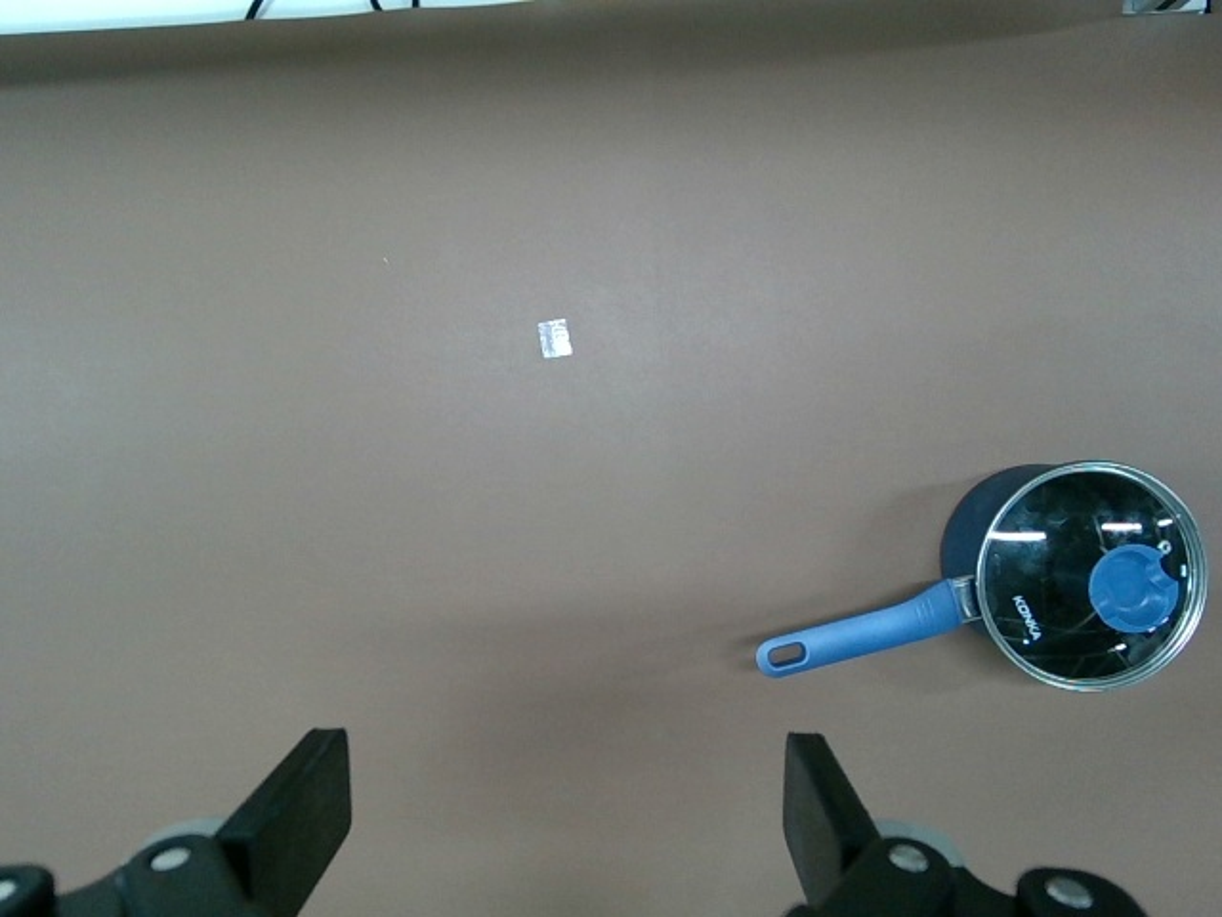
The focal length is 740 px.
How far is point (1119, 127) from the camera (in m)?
0.607
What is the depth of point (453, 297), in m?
0.627
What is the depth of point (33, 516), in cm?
64.5
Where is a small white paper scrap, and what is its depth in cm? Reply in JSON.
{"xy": [554, 333], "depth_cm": 62.7}
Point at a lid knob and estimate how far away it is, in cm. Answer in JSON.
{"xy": [1135, 597], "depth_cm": 50.1}
